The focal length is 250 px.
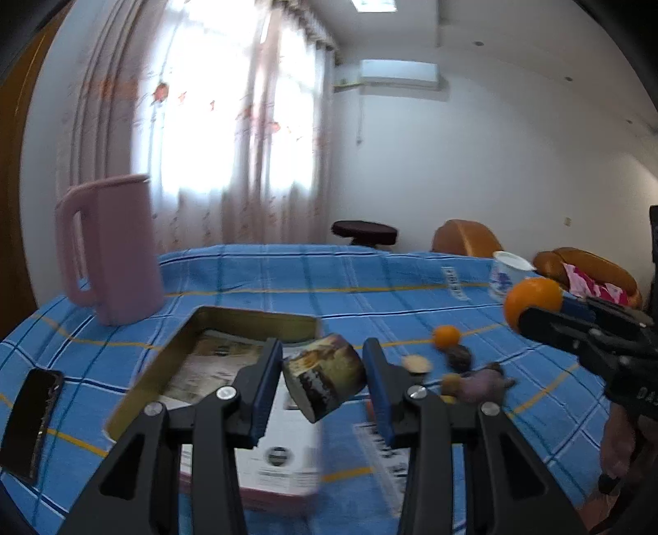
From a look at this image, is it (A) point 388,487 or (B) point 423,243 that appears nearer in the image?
(A) point 388,487

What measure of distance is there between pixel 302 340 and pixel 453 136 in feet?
8.82

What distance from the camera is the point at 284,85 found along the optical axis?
1.43 meters

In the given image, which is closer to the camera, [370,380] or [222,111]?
[370,380]

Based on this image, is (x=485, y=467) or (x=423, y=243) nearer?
(x=485, y=467)

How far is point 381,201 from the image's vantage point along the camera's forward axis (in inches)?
98.00

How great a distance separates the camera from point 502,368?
0.22 metres

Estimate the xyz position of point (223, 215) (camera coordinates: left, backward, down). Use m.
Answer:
(0.562, -1.332, -0.377)

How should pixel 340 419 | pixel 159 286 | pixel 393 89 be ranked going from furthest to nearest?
pixel 393 89, pixel 159 286, pixel 340 419

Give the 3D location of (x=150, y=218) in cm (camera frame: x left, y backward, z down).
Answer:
(26.4, -31.4, -9.8)

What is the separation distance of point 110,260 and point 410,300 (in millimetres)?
490

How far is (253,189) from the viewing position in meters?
1.42

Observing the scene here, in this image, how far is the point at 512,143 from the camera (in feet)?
5.83

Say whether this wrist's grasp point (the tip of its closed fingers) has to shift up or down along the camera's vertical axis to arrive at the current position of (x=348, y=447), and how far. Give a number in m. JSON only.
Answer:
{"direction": "down", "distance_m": 0.100}

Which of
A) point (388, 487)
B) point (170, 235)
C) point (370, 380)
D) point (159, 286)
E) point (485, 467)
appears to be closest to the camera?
point (485, 467)

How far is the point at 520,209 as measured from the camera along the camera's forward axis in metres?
1.99

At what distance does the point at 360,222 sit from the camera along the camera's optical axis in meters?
2.39

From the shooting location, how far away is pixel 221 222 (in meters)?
1.30

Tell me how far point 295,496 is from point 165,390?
170 mm

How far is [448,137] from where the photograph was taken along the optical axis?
202.3cm

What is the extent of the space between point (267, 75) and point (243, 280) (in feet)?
5.10

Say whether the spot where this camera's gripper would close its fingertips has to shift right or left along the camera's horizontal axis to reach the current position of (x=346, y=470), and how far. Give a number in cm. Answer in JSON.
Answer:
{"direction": "right", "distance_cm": 1.9}

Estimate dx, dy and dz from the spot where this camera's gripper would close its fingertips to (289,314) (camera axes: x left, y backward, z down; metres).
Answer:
(0.035, -0.144, 0.002)

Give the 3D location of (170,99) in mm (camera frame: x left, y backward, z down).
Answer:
(646, -713, -775)

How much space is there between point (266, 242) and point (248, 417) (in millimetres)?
1733

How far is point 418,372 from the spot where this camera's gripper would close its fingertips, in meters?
0.14

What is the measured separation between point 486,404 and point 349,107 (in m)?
2.91
